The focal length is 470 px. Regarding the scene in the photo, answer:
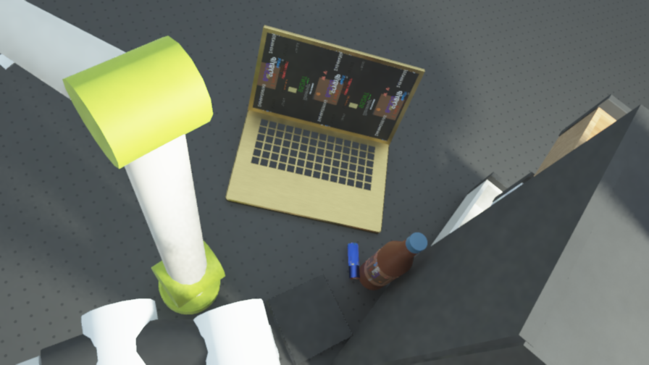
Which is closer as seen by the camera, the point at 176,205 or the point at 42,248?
the point at 176,205

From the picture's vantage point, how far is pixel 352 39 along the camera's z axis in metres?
1.20

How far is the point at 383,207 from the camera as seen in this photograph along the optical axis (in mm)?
1007

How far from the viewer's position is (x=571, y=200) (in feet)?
1.37

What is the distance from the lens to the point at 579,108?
1283 mm

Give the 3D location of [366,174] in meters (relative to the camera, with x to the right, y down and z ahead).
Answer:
(0.091, -0.018, 1.029)

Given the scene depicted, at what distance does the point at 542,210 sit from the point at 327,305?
50.6cm

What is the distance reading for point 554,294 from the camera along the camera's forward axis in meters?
0.34

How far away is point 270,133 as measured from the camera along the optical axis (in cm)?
101.5

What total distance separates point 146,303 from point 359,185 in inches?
23.46

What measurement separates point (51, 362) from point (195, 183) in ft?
1.74

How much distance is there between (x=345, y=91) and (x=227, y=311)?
2.047 feet

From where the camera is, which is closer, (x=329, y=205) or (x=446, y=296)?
(x=446, y=296)

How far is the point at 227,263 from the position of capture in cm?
89.1

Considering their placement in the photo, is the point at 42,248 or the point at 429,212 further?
the point at 429,212

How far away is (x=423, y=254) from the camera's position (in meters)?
0.86

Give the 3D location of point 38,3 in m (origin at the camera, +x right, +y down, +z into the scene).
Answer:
(-0.629, -0.393, 1.031)
